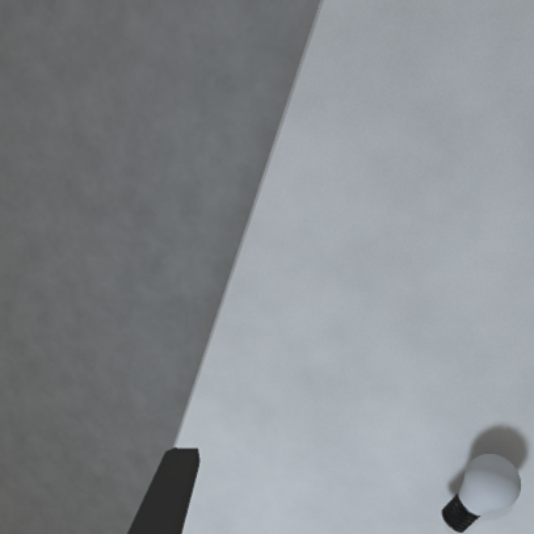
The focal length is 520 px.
> Horizontal and vertical move so the jaws point at the bulb, in centimeters?
Needs 6.1 cm right and 9.8 cm down to point at the bulb.
> Is the gripper to the left of pixel (221,353) in the image?
no
> The gripper must shift which way to line up with pixel (482,461), left or right?
I'm going with right.
> What forward advance puts the fingertips level with the bulb, in centimeters?
Approx. 7.7 cm.
> Would the gripper still be short of pixel (482,461) after advancing 6 cm in the direction it points?
yes
